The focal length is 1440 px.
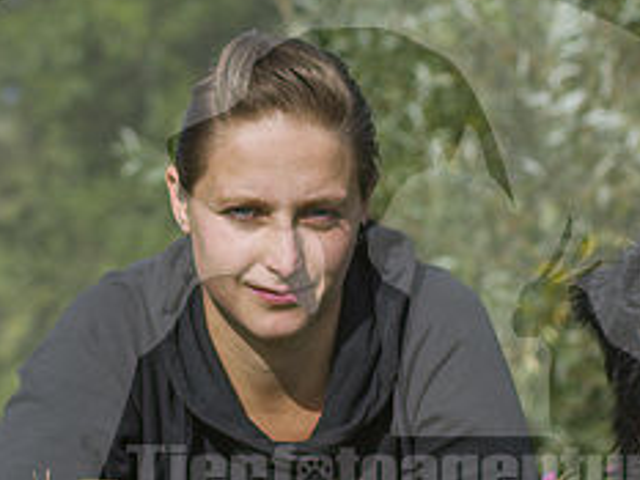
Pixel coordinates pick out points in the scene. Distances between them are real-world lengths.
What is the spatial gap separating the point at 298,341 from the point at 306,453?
34 cm

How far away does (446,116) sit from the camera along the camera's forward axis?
6257mm

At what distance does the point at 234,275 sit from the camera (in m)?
3.68

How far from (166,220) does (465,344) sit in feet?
3.54

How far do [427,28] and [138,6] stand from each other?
1955mm

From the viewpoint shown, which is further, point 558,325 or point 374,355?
point 558,325

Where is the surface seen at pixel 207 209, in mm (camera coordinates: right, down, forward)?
(-285, -75, 3655)

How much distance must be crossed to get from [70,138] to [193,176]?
38 cm

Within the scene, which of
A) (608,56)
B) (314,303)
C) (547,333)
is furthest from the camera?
(608,56)

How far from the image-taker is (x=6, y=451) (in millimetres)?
3892

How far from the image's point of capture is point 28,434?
3902mm

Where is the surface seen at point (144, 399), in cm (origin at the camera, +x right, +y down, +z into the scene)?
(-50, 46, 411)

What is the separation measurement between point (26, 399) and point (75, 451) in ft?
0.64

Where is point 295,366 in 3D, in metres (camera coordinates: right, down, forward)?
(-0.07, 0.36, 4.10)

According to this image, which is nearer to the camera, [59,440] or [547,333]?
[59,440]

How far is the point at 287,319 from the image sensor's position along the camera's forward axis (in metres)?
3.78

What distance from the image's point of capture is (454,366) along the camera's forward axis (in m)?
4.07

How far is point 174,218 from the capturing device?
4.14m

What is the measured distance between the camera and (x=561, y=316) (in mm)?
5716

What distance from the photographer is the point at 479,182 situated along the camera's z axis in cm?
522

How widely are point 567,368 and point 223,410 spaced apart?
9.42 ft

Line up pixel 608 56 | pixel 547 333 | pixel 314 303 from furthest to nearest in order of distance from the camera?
pixel 608 56
pixel 547 333
pixel 314 303

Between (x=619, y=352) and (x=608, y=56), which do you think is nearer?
(x=619, y=352)
